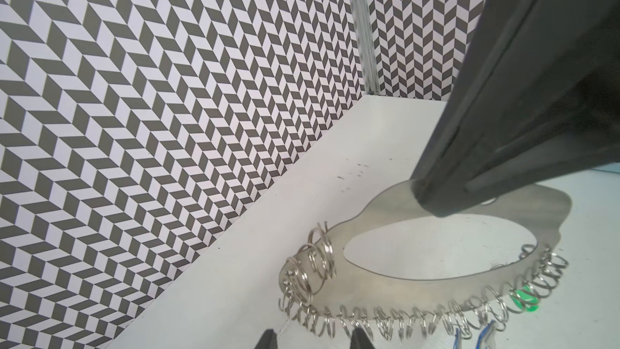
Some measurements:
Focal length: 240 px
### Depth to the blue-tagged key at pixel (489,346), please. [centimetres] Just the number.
26.1

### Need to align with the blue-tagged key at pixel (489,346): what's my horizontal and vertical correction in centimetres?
right by 20.6, then down by 16.4

